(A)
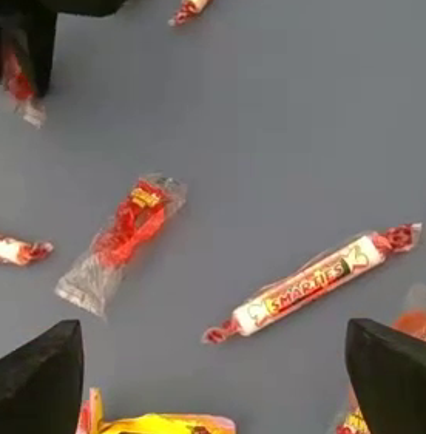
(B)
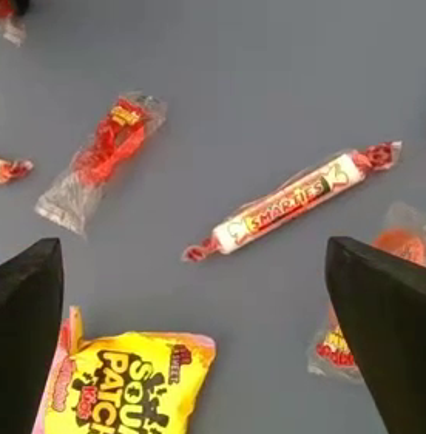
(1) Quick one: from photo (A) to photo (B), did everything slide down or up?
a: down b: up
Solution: b
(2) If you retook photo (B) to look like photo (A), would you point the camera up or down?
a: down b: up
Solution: b
